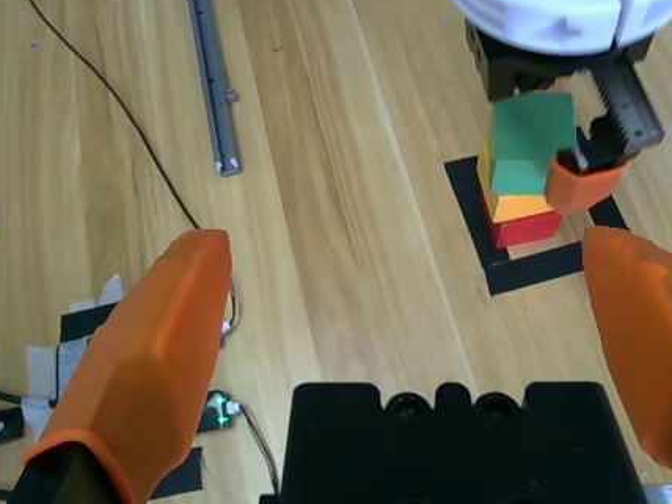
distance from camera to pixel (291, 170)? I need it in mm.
448 mm.
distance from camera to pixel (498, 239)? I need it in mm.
393 mm.
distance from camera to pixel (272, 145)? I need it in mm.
458 mm.
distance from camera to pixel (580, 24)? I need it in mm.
170 mm.
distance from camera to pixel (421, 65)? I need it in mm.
463 mm.
